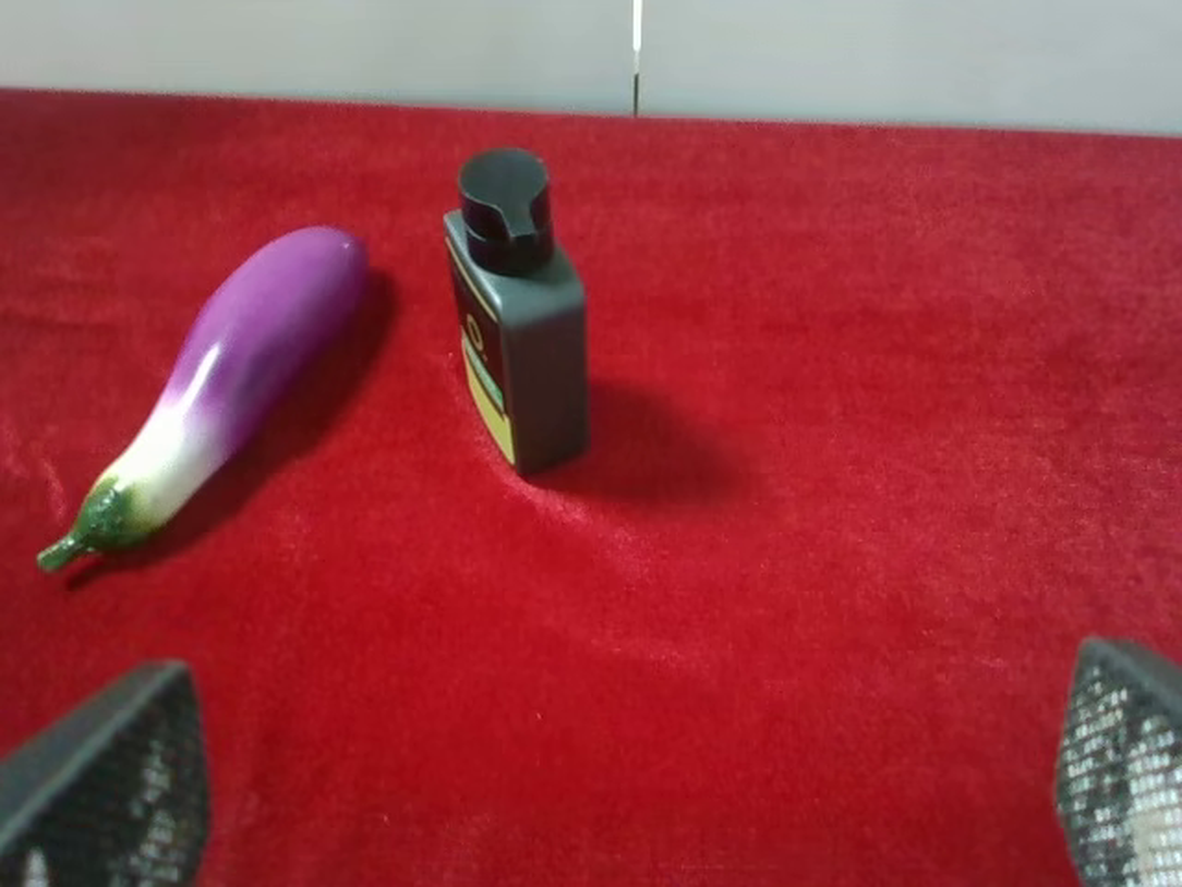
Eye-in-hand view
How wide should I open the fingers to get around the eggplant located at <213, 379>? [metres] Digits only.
0.039
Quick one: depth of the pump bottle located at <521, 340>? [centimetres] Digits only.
38.6
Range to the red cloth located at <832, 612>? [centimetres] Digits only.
41.5
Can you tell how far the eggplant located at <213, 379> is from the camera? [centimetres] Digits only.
44.3
